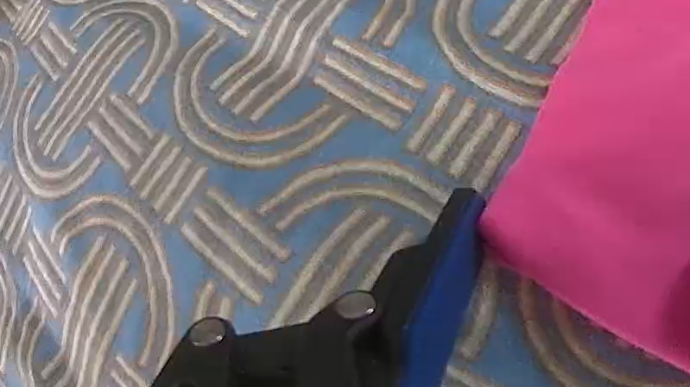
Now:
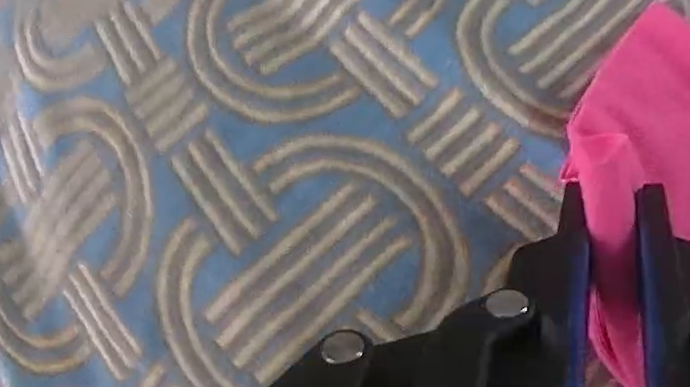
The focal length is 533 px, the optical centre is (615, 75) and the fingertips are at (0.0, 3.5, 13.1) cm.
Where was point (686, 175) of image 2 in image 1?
out of view
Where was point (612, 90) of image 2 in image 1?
[599, 45]
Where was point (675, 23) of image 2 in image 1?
out of view
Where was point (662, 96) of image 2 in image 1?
[656, 38]
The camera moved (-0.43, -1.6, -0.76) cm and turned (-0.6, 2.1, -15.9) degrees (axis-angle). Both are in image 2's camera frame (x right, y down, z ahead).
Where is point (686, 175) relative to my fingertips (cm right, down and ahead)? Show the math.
In image 1: out of view, so can't triangulate
Depth ≈ 14.2 cm
Right of the camera = (x − centre x) × depth / focal length = (686 − 615) × 14.2 / 533 = 1.9 cm
Down from the camera = (y − centre y) × depth / focal length = (175 − 75) × 14.2 / 533 = 2.7 cm
From the fingertips = (right, down, depth) − fingertips = (1.9, 2.7, 14.2) − (0.0, 3.5, 13.1) = (1.9, -0.8, 1.1) cm
If I closed now, would that point be between the fingertips? maybe
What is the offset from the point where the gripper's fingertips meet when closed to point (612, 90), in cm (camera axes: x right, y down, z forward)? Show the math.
In image 1: (599, 45)
Lens distortion: small
With the camera's turn undone = (599, 45) rotated by (0.6, -2.1, 15.9) degrees = (589, 33)
Parallax in y = 33 − 90 = -57 px
Pixels from centre = 33 − 75 = -42 px
Depth = (focal length × move down − pixels from centre × move ahead) / parallax = (533 × (-1.6) − (-42) × (-0.76)) / (-57) = (-852.8 − 31.92) / (-57) = -884.72 / (-57) = 15.5 cm
Right of the camera = (x − centre x) × depth / focal length = (612 − 615) × 15.5 / 533 = -0.1 cm
Down from the camera = (y − centre y) × depth / focal length = (90 − 75) × 15.5 / 533 = 0.4 cm
From the fingertips = (right, down, depth) − fingertips = (-0.1, 0.4, 15.5) − (0.0, 3.5, 13.1) = (-0.1, -3.1, 2.4) cm
If I closed now, would that point be between the fingertips? no
